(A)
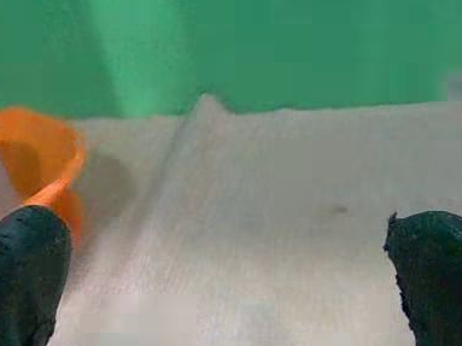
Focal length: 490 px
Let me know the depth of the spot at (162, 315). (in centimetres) about 27 centimeters
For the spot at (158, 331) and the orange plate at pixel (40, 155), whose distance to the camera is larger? the orange plate at pixel (40, 155)
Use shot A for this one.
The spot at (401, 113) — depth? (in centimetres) about 41 centimeters
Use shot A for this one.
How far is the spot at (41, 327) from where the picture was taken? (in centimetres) about 8 centimeters
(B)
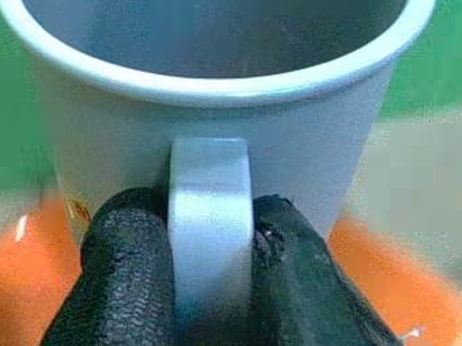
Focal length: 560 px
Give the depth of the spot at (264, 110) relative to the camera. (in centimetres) about 8 centimeters
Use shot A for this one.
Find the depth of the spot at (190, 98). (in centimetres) about 46 centimeters
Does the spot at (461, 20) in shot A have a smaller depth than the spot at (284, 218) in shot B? no
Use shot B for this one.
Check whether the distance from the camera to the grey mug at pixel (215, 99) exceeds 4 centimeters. yes
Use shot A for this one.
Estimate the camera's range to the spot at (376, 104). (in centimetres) about 43 centimeters
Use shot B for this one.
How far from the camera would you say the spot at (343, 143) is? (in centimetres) about 10 centimeters
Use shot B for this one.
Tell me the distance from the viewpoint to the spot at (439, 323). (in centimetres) about 22 centimeters
